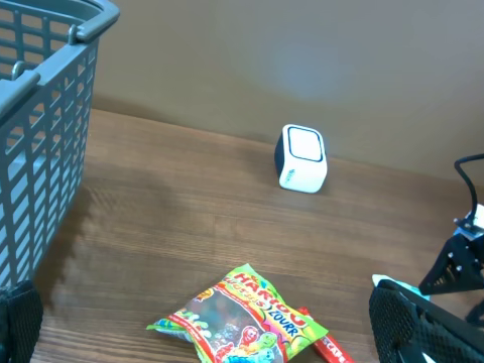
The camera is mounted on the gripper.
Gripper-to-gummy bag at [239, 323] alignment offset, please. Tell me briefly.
Shift it 3.3 centimetres right and 22.7 centimetres down.
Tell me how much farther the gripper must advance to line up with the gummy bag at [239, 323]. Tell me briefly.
Approx. 18.5 centimetres.
